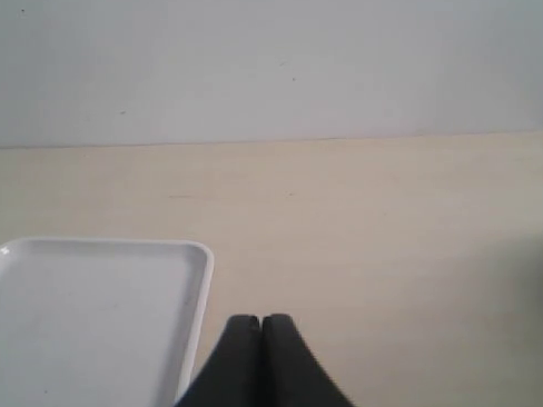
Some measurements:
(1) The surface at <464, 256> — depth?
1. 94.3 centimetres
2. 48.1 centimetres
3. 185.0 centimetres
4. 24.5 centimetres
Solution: 2
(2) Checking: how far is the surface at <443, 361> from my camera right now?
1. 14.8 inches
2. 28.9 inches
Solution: 1
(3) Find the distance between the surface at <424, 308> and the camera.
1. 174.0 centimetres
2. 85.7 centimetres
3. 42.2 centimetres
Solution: 3
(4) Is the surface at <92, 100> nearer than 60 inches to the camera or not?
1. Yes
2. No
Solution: 1
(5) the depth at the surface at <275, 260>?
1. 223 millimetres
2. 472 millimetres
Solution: 2
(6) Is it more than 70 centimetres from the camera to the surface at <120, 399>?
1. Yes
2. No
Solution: 2
